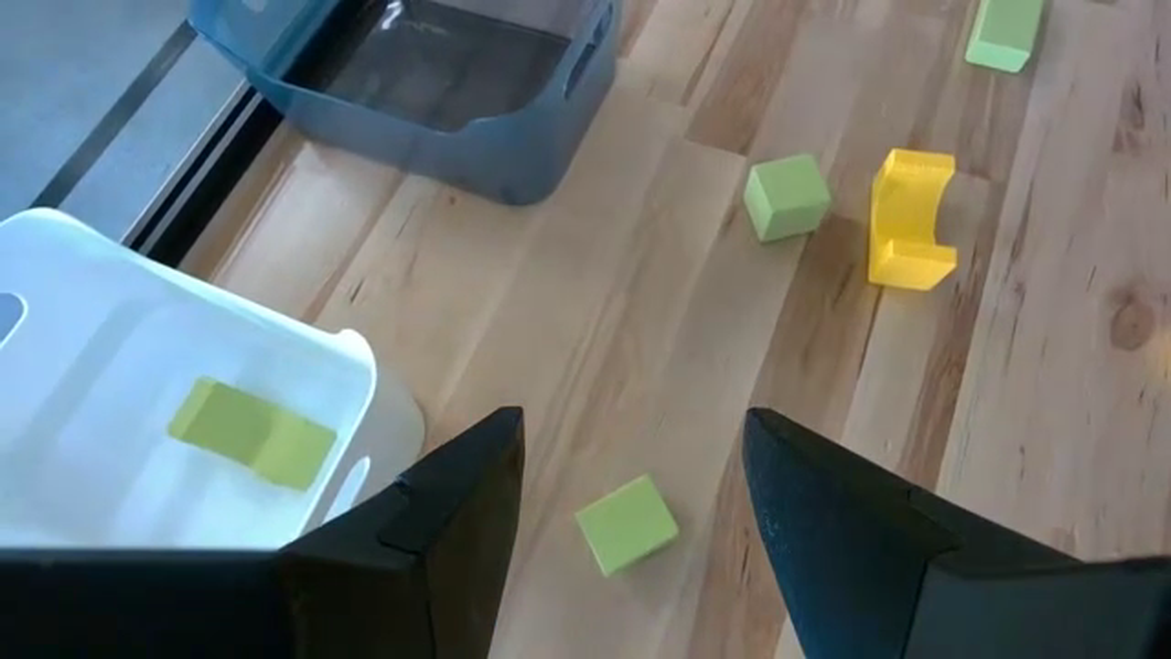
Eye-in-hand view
Prompt: Would turning the camera to the left make the green block at pixel (255, 434) drift toward the edge of the frame?
Response: No

Prompt: If the two objects switched spots, which would shift right in the camera's view, the green block at pixel (255, 434) or the green cube at pixel (624, 524)?
Response: The green block

